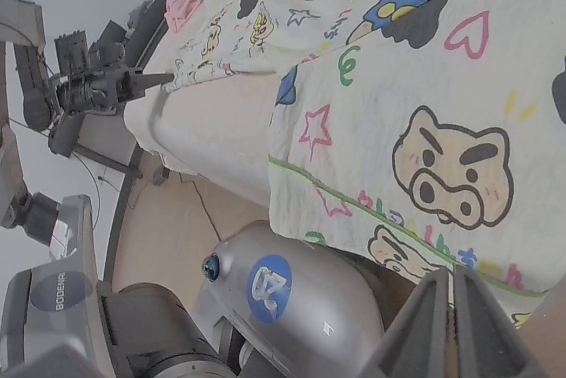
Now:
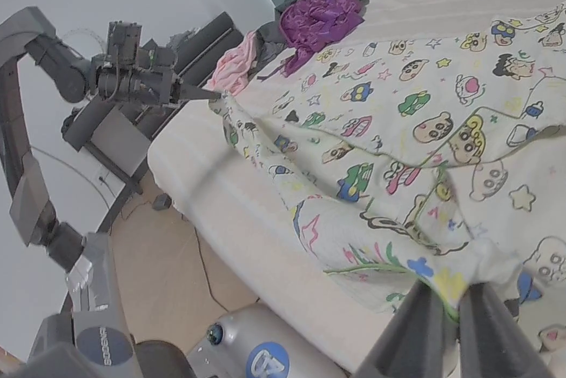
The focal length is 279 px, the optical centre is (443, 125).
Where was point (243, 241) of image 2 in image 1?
[199, 113]
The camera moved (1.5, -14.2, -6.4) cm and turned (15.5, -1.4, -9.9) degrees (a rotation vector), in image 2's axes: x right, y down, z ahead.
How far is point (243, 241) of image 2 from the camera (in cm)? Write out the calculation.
In image 1: (199, 113)
Lens distortion: too large to triangulate
Depth by eye ~ 30.0 cm
